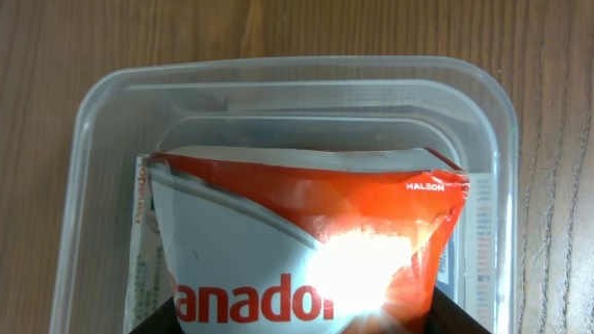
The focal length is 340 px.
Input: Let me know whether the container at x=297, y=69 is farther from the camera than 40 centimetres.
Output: No
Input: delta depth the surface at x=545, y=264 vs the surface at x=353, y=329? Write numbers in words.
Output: Nine centimetres
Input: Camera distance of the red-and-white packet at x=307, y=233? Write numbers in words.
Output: Seven centimetres
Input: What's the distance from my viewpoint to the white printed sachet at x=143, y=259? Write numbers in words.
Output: Twelve centimetres
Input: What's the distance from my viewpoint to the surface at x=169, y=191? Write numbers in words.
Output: Seven centimetres
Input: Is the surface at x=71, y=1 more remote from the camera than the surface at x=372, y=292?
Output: Yes
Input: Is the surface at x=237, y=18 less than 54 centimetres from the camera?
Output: Yes
